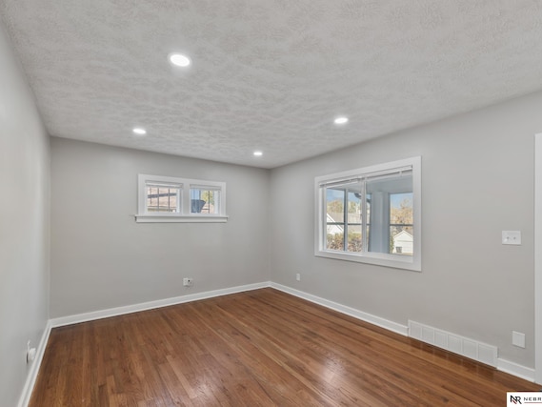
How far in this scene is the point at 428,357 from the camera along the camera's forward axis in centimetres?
277

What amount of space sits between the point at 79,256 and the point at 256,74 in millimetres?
3390

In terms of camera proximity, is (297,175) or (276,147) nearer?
(276,147)

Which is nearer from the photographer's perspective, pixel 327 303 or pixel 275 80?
pixel 275 80

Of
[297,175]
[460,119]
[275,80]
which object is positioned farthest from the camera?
[297,175]

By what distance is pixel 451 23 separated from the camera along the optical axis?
1564 mm

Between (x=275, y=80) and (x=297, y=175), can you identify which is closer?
(x=275, y=80)

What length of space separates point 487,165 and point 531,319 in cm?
141

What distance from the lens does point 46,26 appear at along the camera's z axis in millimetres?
1489

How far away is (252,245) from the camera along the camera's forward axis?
5375 millimetres

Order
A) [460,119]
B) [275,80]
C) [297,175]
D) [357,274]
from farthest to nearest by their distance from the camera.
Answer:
1. [297,175]
2. [357,274]
3. [460,119]
4. [275,80]

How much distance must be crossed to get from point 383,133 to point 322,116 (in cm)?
107

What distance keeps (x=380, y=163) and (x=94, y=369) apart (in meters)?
3.92

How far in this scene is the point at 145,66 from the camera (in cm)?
191

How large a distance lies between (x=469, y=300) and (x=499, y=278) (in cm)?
36

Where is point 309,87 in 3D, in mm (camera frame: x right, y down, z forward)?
(315, -978, 2286)

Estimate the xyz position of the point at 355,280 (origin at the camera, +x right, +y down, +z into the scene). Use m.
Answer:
(1.20, 1.10, 3.91)

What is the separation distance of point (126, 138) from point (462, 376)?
4500mm

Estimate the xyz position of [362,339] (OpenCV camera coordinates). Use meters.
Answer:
(1.04, 1.57, 3.16)

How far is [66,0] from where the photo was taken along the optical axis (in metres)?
1.31

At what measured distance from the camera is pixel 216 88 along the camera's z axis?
226 centimetres

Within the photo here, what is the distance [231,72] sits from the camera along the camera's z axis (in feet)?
6.66

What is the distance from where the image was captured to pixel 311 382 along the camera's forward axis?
2.32 metres
